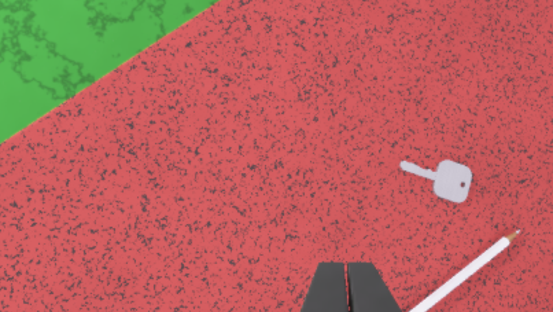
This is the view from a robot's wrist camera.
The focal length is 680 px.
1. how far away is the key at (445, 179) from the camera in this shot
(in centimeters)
47.7 cm.
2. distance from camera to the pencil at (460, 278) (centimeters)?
47.0 cm.
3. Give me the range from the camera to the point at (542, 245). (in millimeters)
495 mm.
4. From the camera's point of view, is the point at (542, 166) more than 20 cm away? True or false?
True.
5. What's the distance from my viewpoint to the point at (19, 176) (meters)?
0.413 m.
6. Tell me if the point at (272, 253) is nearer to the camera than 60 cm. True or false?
True.
